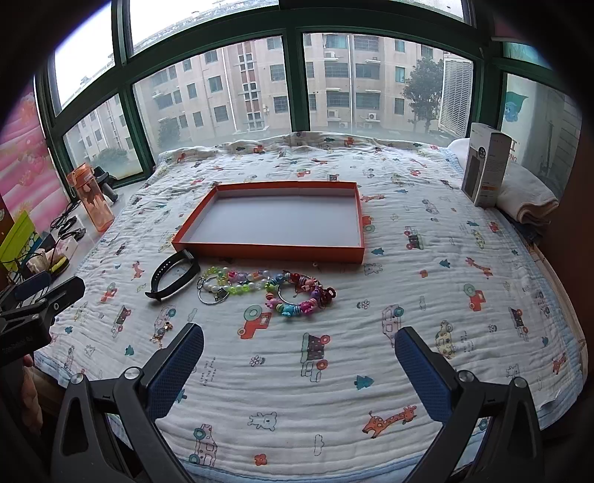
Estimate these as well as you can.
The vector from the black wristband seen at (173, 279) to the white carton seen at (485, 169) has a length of 24.2 in.
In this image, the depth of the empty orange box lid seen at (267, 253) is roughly 12.4 in.
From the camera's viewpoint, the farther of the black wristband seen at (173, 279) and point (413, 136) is point (413, 136).
